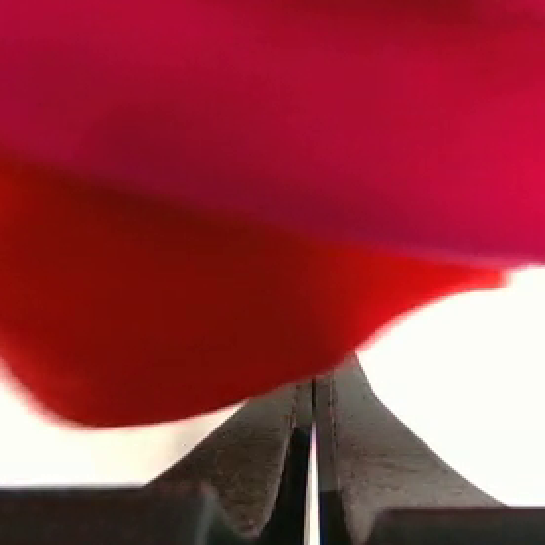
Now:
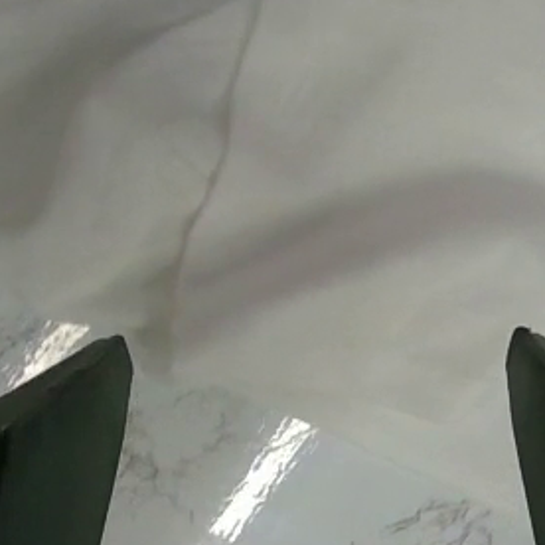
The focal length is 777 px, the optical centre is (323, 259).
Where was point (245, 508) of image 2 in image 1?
out of view
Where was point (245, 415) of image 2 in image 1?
out of view
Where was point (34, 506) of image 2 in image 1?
on the gripper
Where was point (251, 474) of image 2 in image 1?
out of view
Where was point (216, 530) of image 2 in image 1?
out of view
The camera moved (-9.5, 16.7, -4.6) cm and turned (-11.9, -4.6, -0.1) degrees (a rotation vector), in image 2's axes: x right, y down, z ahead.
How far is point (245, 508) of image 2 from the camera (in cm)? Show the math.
Match in image 1: out of view, so can't triangulate
Depth ≈ 27.4 cm
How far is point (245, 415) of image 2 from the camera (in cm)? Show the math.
Match in image 1: out of view, so can't triangulate
Depth ≈ 26.3 cm
